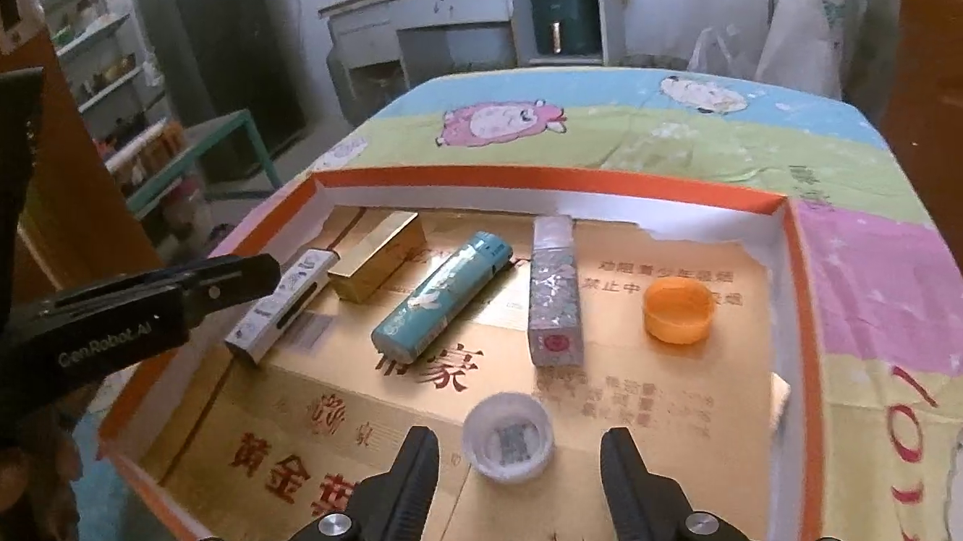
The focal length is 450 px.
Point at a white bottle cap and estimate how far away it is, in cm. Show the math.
Location: (508, 442)
Edge pixels: (462, 437), (553, 437)
Apparent size = 553 - 462 = 91 px
Real size: about 3.1 cm
Depth = focal length * real size / apparent size = 450 * 3.1 / 91 = 15.3 cm
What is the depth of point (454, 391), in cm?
17.3
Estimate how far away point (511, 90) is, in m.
0.429
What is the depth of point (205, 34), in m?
1.554
